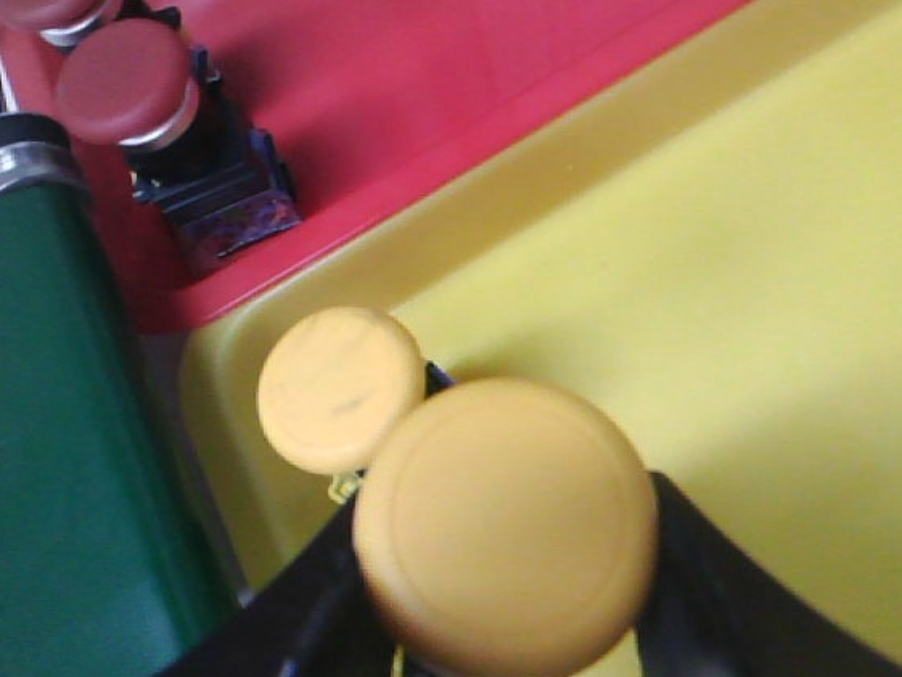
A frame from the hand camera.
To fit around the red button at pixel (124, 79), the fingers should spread 3.7 centimeters.
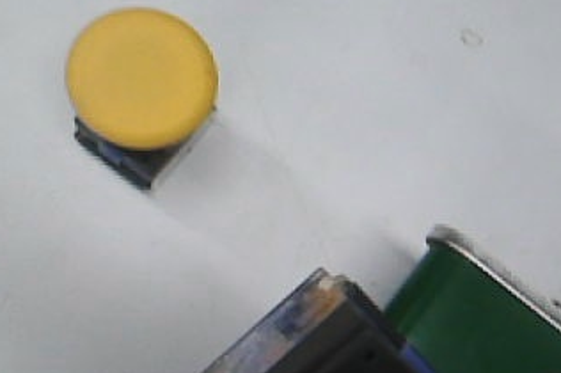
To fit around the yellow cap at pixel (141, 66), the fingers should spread 3.8 centimeters.
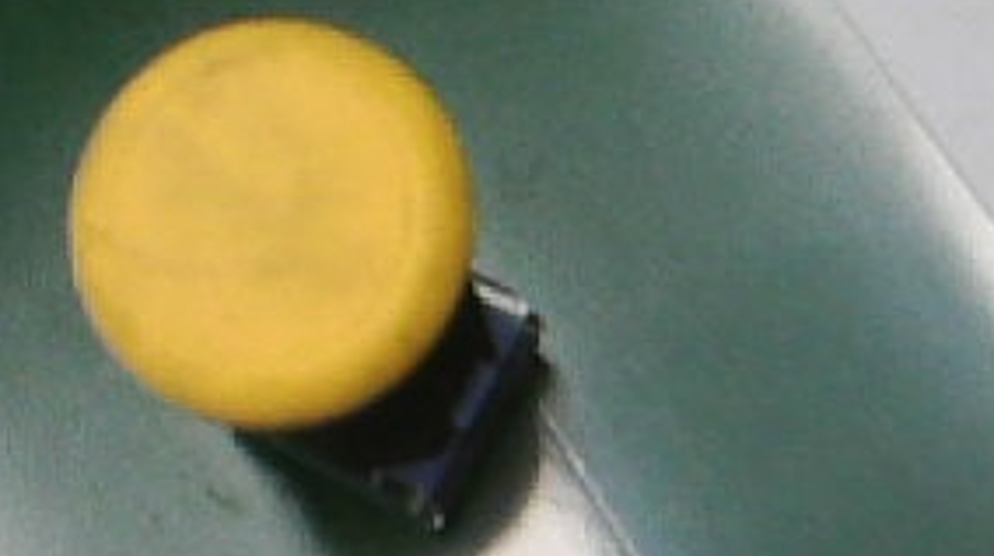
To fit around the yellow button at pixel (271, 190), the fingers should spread 3.8 centimeters.
